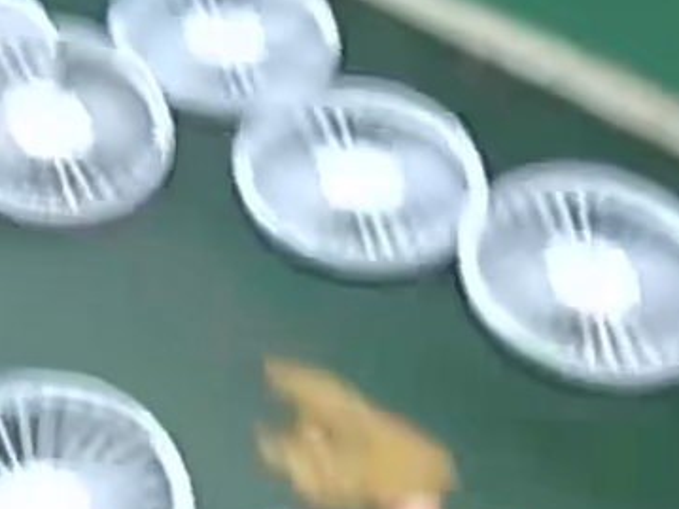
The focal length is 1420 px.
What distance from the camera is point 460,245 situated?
0.498 metres

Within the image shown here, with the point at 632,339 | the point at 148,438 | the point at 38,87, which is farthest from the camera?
the point at 38,87

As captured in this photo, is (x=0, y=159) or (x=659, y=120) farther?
(x=659, y=120)

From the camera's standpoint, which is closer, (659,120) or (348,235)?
(348,235)

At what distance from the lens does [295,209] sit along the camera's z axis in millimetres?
508

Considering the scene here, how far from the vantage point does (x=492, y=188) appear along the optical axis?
52.0 cm

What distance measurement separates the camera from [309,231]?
0.501m

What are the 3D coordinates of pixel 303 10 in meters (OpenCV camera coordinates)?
(-0.015, -0.099, 0.582)

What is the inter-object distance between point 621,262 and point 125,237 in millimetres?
173

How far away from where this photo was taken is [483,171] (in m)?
0.522

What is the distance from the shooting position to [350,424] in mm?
448

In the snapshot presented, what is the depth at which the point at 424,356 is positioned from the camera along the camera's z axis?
0.500 metres

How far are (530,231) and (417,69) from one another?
0.096 m

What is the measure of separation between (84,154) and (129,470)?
0.477ft

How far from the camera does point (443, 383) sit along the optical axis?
0.495 meters

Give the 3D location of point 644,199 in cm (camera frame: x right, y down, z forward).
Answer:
(10.6, -1.9, 51.3)

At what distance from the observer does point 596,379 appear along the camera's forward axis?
478 millimetres

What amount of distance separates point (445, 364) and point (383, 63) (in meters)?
0.136

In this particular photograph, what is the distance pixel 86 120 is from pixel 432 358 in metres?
0.156

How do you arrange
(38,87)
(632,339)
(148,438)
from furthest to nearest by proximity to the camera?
(38,87) → (632,339) → (148,438)

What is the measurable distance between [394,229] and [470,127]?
0.207 feet

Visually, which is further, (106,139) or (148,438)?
(106,139)

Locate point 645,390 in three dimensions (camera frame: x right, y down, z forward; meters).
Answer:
(0.100, 0.045, 0.479)
